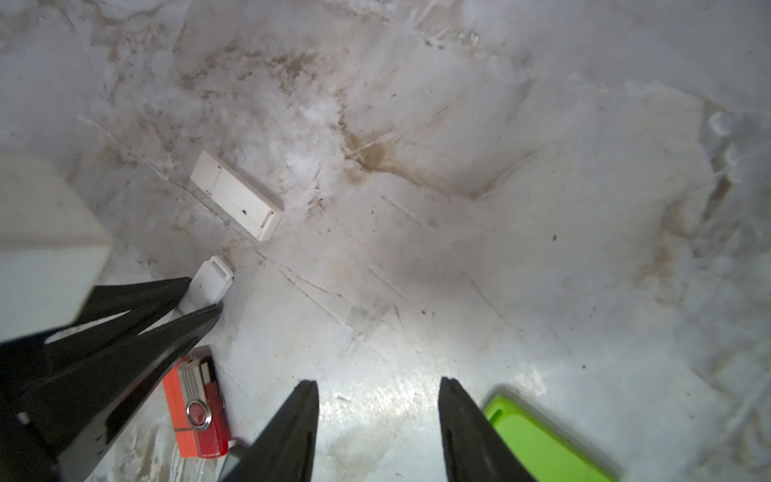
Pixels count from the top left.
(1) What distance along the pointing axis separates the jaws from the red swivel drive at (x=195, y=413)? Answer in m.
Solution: 0.035 m
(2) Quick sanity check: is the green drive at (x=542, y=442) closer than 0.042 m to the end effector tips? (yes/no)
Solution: No
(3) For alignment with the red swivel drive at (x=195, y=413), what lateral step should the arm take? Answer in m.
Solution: 0.108 m left
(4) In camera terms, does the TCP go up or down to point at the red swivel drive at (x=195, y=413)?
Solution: Down
